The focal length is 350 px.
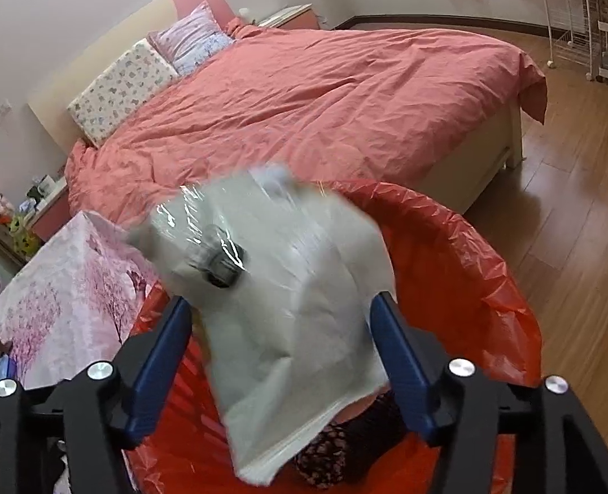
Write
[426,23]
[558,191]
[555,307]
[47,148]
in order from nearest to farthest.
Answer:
1. [555,307]
2. [558,191]
3. [47,148]
4. [426,23]

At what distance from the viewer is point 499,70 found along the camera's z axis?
71.0cm

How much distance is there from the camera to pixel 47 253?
0.427 metres

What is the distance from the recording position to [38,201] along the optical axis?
168.9 centimetres

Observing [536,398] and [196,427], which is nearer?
[536,398]

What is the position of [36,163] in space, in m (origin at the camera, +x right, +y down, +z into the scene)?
(-1.749, -0.507, 1.737)

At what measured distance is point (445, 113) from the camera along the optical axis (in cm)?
66.5

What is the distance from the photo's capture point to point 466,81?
0.695m

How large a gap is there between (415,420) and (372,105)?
0.784 meters

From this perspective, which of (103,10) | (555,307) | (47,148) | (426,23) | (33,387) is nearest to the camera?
(33,387)

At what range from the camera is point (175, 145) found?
3.820 ft

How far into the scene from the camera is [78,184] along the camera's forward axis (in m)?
1.384

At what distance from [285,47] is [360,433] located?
1.513 metres

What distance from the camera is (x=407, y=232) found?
238 millimetres

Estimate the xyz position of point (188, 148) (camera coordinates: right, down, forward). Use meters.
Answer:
(-0.381, -0.324, 1.077)

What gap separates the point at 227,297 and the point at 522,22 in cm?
236.6

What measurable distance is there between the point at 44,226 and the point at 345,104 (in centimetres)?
187.5

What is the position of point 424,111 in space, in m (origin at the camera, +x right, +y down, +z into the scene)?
(0.263, -0.284, 0.675)

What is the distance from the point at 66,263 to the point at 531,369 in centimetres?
47.1

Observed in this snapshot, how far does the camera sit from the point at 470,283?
0.173 metres

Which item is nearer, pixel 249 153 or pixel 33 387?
pixel 33 387

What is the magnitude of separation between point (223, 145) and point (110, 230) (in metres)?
0.566

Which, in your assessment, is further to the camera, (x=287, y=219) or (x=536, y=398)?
(x=287, y=219)
